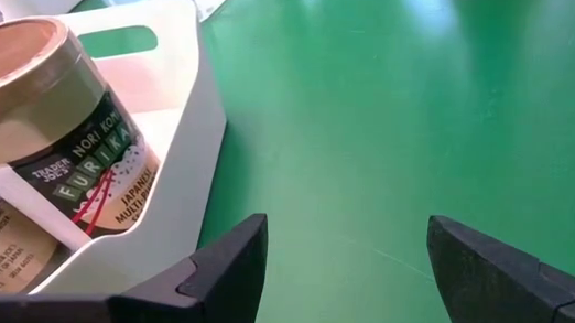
Looking at this frame, how far are the fingertips from the tan cap at 28,83?
About 0.105 m
